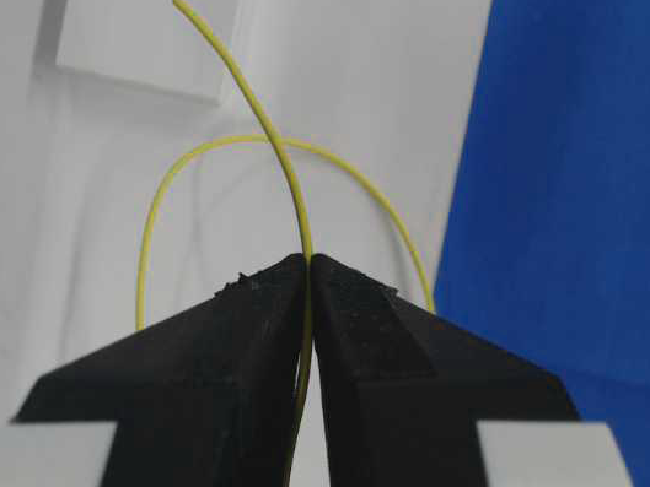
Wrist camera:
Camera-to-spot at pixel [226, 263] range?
281 millimetres.
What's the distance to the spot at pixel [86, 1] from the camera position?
Close to 255 millimetres.
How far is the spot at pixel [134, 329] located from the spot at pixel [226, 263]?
Close to 41 millimetres.
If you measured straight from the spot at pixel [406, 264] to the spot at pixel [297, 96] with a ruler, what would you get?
Looks like 73 millimetres.
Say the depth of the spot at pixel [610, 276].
I'd say 305 millimetres.
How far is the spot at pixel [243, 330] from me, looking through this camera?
Approximately 98 millimetres.
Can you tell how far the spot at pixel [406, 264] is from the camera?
Somewhere near 289 millimetres.
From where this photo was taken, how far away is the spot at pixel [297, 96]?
Somewhere near 284 millimetres.
